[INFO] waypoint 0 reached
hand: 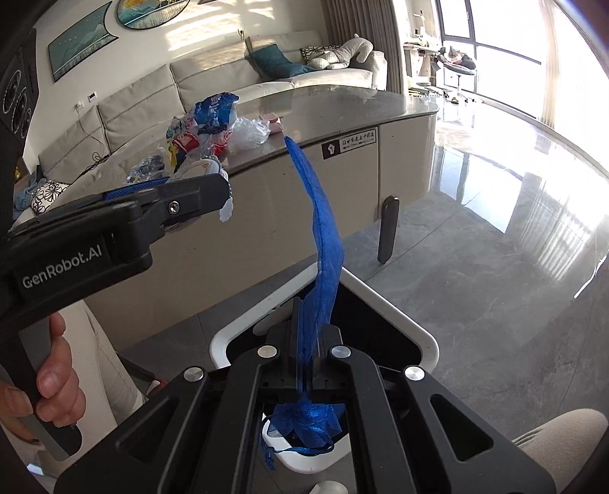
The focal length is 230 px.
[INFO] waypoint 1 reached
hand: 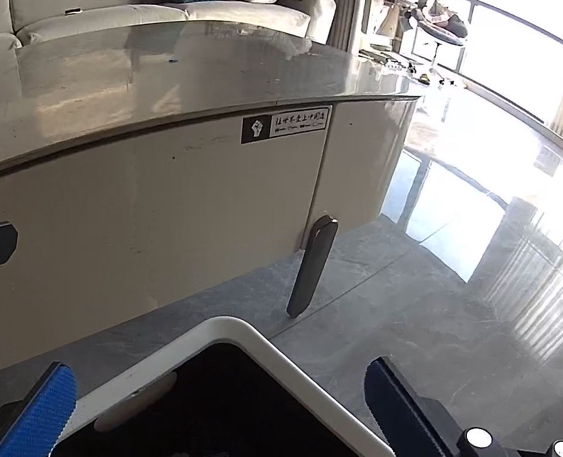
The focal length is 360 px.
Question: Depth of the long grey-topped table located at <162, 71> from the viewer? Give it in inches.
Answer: ~15 inches

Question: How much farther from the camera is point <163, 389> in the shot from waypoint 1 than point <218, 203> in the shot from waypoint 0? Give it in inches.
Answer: 6 inches

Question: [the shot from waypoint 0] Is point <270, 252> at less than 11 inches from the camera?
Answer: no

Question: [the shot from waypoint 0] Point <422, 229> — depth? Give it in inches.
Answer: ~28 inches

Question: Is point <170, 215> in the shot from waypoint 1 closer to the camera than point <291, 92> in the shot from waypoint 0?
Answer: yes

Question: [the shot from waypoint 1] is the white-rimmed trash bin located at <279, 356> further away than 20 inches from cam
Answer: no

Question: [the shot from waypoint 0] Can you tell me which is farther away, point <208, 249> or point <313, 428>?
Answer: point <208, 249>

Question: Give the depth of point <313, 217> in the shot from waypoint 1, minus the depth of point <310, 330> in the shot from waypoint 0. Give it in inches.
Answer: 17 inches

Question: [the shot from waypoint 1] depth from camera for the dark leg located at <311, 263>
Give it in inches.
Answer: ~22 inches

